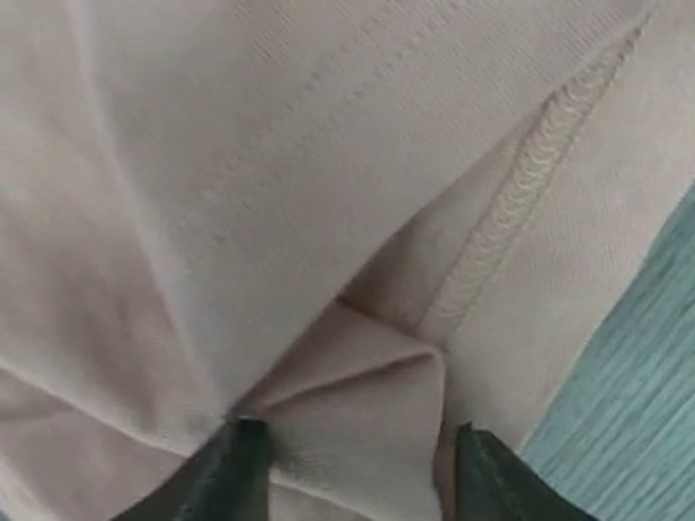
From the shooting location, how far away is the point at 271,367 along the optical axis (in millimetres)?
143

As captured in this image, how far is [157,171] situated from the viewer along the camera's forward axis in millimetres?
137

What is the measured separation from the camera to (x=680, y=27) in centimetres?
12.5

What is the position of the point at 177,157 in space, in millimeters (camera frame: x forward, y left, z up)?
(137, 26, 15)

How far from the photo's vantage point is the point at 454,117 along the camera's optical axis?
0.431 ft

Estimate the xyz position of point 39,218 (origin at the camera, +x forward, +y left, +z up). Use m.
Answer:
(0.159, 0.055, 0.007)

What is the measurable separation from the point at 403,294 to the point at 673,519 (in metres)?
0.082

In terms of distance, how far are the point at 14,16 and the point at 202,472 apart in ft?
0.259

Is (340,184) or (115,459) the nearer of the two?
(340,184)

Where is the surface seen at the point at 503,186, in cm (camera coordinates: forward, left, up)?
(13.6, -2.4, 1.1)

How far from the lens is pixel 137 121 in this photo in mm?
136

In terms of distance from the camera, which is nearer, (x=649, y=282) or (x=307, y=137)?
(x=307, y=137)

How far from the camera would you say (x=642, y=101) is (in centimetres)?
13.0

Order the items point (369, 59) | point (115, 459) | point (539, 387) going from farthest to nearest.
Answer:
point (115, 459) > point (539, 387) > point (369, 59)

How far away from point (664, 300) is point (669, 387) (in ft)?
0.062

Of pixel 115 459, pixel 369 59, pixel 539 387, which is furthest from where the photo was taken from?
pixel 115 459

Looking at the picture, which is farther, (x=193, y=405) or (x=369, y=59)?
(x=193, y=405)

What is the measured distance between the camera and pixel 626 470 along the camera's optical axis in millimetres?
174

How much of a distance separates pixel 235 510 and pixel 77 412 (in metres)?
0.086

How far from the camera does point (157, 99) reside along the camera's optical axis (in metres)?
0.135

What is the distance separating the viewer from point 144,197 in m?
0.139

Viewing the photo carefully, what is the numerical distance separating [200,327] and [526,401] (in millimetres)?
58

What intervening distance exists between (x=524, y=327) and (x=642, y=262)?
0.026 m
